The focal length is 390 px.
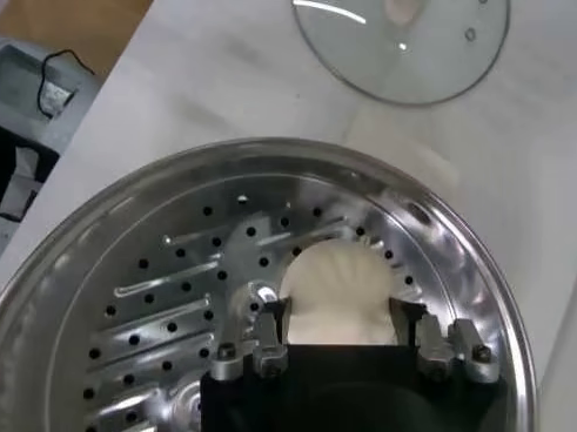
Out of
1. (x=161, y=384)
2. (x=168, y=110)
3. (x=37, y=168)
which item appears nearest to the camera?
(x=161, y=384)

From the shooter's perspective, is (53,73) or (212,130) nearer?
(212,130)

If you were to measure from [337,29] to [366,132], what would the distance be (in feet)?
0.420

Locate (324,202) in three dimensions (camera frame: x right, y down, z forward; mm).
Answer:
(27, -10, 282)

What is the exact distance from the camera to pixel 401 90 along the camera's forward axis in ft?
1.500

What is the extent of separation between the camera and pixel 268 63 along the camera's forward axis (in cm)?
44.9

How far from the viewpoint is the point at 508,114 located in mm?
469

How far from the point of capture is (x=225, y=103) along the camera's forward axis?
1.442 feet

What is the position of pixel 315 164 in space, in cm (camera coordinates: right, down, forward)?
(1.7, -3.0, 22.9)

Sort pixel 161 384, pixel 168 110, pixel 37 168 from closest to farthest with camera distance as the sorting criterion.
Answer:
pixel 161 384 → pixel 168 110 → pixel 37 168

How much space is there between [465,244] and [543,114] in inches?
14.77

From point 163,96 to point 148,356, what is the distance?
0.286 m

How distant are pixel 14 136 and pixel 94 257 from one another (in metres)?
0.762

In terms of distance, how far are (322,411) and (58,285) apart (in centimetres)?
17.0

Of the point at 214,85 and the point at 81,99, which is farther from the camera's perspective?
the point at 81,99

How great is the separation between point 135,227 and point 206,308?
71 millimetres

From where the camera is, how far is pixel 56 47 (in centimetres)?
116.0

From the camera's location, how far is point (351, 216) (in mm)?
283

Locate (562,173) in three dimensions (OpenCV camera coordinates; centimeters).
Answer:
(35.7, -5.6, 46.8)

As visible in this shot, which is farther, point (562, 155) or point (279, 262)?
point (562, 155)

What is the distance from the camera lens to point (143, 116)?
43.0cm

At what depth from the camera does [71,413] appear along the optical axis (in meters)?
0.250

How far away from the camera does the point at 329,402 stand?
5.02 inches
